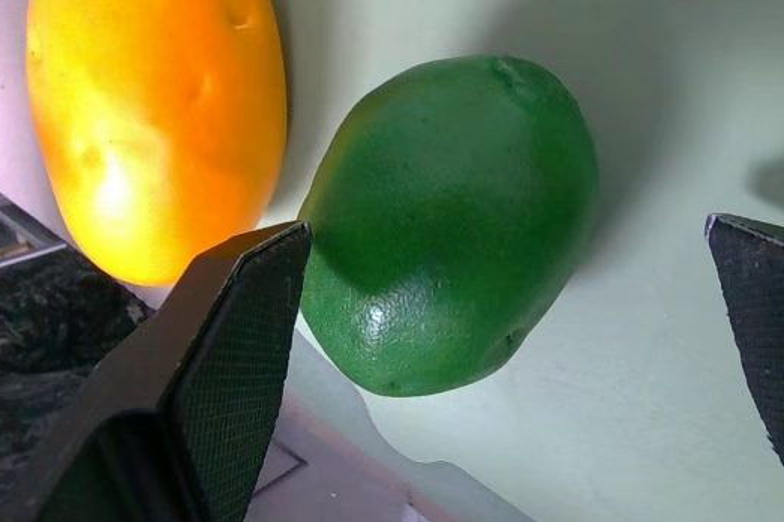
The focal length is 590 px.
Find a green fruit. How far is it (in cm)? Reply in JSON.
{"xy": [453, 221], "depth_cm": 9.4}
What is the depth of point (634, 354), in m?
0.13
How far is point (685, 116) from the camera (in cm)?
11.2
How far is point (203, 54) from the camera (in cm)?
13.6
